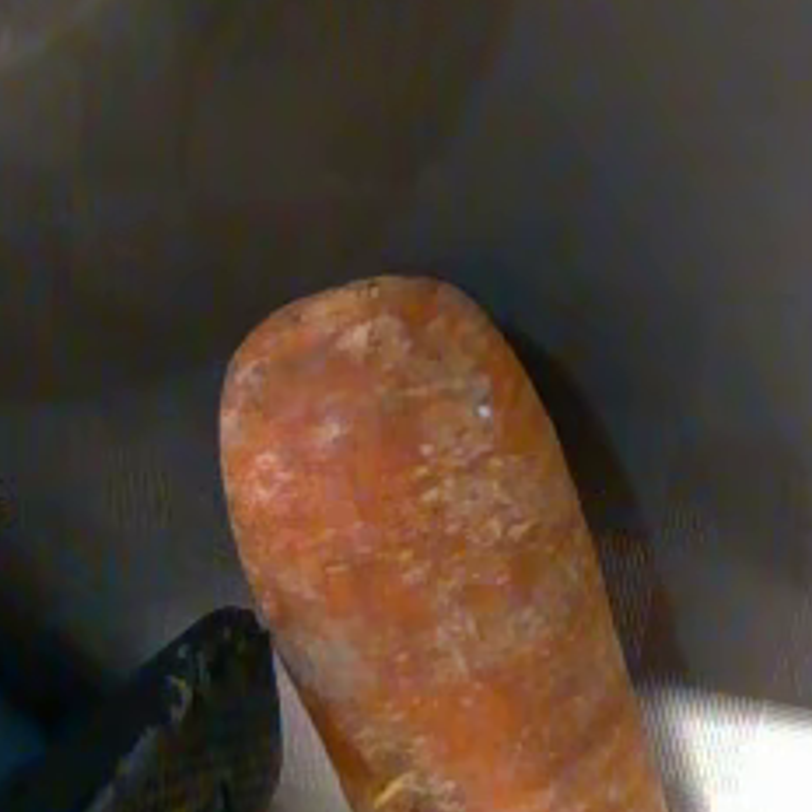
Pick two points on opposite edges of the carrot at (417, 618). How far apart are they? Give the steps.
Actual span ≈ 2.4 cm
Endpoints: (287, 662), (593, 560)
Span in the image = √((593 - 287)² + (662 - 560)²) = 323 px
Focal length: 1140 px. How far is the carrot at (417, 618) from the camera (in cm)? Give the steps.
Distance from the camera = focal length × actual span / span in the image = 1140 × 2.4 / 323 = 8.5 cm
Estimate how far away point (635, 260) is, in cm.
9.9
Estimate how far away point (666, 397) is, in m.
0.101
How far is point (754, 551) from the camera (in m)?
0.102
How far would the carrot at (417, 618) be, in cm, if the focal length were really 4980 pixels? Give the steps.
Distance from the camera = focal length × actual span / span in the image = 4980 × 2.4 / 323 = 37.0 cm
